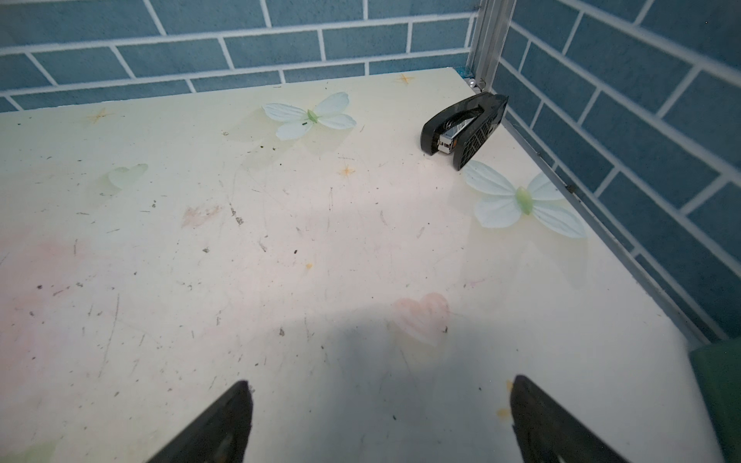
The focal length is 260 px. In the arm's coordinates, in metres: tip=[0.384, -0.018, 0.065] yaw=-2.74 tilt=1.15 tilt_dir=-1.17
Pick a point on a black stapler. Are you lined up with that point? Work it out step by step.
Black stapler: pixel (465, 128)
Spot straight below the gripper: (375, 413)
Gap right in the image ≈ 0.093 m
Gap up in the image ≈ 0.222 m
Image right, in the arm's axes = (cos(yaw), sin(yaw)) = (cos(-2.74), sin(-2.74)) = (-0.920, -0.391)
Image up, in the arm's axes = (-sin(yaw), cos(yaw)) = (0.391, -0.920)
Move = gap right × image right + gap up × image up = 0.093 × (-0.920, -0.391) + 0.222 × (0.391, -0.920) = (0.001, -0.241) m
Goal = tip + move = (0.384, -0.018) + (0.001, -0.241) = (0.385, -0.259) m
Length of the move = √(0.001² + (-0.241)²) = 0.241 m
Lined up (within 0.02 m)? 0.241 ≥ 0.02, so no
